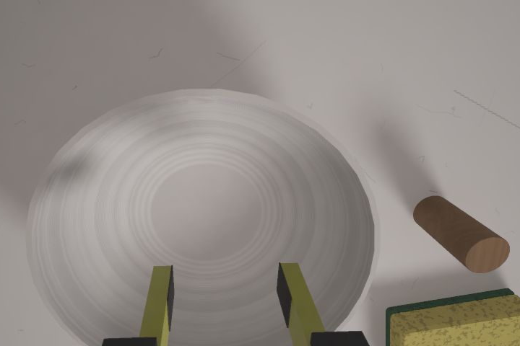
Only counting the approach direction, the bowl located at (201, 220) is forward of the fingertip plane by 2.4 inches.
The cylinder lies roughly 5.4 inches from the fingertips.
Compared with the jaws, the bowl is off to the left.
